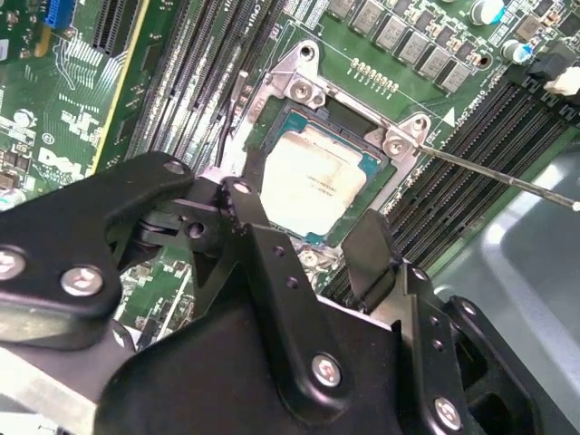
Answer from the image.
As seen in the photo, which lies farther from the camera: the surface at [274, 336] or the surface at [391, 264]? The surface at [391, 264]
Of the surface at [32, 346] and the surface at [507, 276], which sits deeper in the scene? The surface at [507, 276]
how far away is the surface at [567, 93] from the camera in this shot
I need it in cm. Roughly 13 cm
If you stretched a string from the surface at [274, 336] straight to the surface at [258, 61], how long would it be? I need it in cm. Roughly 11 cm
